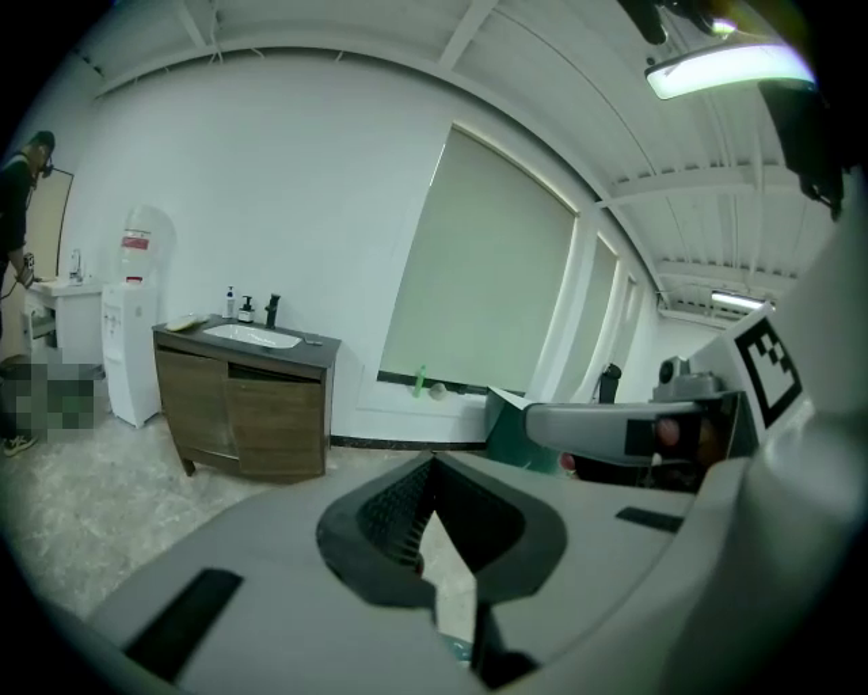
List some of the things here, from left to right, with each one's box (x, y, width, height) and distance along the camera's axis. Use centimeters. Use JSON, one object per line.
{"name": "white sink basin", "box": [203, 324, 98, 25], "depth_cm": 73.6}
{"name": "black soap bottle", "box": [237, 296, 18, 27], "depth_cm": 88.3}

